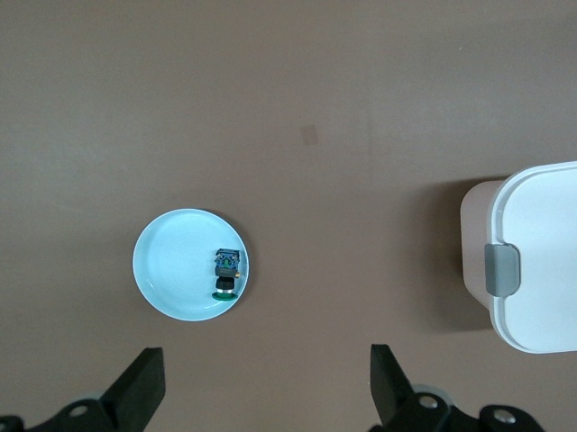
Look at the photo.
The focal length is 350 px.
the blue plate est. width = 184 mm
the green switch at pixel (x=227, y=273) → the blue plate at pixel (x=167, y=271) length = 107 mm
the blue plate depth (from camera) = 567 mm
